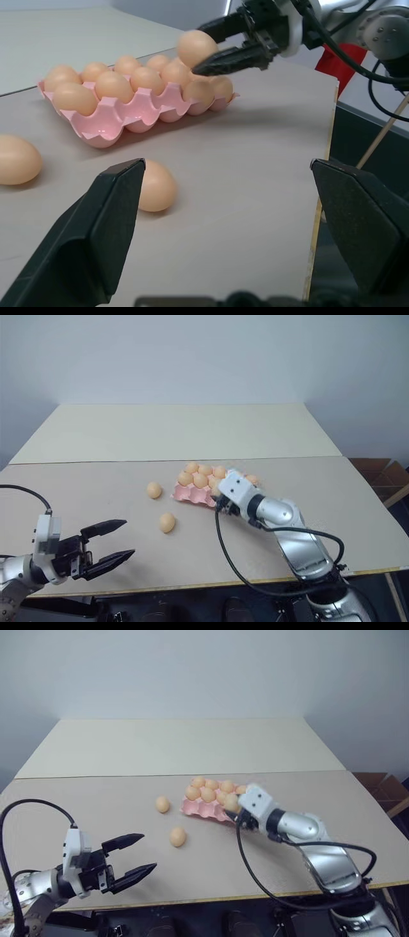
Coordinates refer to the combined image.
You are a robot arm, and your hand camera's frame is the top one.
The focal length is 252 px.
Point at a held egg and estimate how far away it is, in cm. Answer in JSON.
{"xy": [197, 48], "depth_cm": 27.0}
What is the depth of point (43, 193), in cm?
20.2
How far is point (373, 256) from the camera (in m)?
0.067
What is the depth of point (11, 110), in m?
0.282
